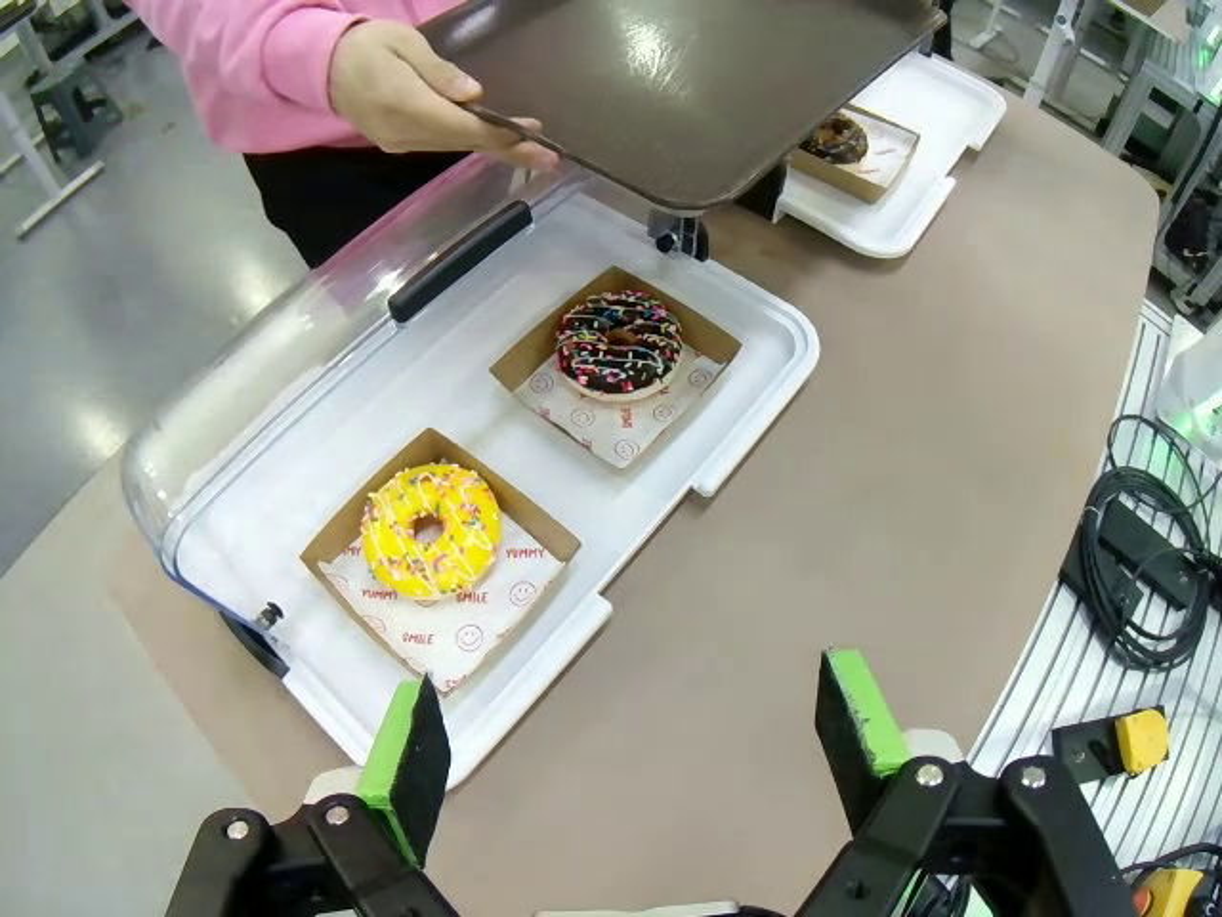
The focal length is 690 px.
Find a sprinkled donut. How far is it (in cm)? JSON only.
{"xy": [617, 342], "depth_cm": 49.7}
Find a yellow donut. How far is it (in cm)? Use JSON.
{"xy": [451, 495], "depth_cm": 44.3}
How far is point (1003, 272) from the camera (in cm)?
59.8
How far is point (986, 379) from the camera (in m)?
0.535
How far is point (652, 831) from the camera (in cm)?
37.9
